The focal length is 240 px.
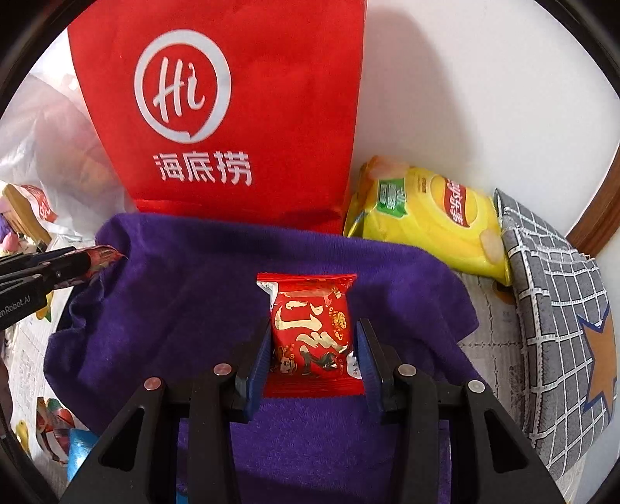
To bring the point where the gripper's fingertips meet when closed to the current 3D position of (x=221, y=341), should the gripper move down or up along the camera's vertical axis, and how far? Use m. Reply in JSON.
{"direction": "down", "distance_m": 0.023}

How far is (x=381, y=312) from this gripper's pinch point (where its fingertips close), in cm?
6.1

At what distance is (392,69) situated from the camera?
166 mm

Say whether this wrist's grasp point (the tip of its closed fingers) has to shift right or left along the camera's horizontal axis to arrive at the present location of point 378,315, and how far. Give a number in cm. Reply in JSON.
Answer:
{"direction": "right", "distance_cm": 4.5}

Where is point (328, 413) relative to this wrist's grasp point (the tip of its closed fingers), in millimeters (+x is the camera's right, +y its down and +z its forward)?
(8, 63, 7)

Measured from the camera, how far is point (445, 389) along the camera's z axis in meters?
0.067

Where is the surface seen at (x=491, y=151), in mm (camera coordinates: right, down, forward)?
(214, -136, 207)

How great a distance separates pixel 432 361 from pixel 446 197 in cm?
15.7

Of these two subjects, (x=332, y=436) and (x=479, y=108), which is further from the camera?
(x=479, y=108)

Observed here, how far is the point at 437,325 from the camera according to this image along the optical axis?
138mm

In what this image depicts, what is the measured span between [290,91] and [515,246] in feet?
0.731

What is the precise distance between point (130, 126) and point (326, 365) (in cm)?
21.4

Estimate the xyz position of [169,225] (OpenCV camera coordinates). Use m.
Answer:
(-0.138, -0.036, 0.194)

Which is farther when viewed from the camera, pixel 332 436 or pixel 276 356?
pixel 332 436

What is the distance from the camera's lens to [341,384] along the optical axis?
0.096 meters

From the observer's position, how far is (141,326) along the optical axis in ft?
0.544

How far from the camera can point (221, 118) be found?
0.117 metres

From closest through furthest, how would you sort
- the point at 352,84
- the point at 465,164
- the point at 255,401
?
the point at 255,401 → the point at 352,84 → the point at 465,164

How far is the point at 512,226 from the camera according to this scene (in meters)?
0.171

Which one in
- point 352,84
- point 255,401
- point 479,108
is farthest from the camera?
point 479,108

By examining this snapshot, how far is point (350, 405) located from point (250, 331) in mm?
91

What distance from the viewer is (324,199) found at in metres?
0.159

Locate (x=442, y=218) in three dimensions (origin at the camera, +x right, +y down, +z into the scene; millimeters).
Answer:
(116, -42, 193)

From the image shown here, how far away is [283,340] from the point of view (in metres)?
0.102

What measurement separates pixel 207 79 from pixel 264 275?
0.119 meters

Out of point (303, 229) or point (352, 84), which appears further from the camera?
point (303, 229)

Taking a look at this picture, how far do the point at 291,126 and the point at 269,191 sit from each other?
5.4 centimetres
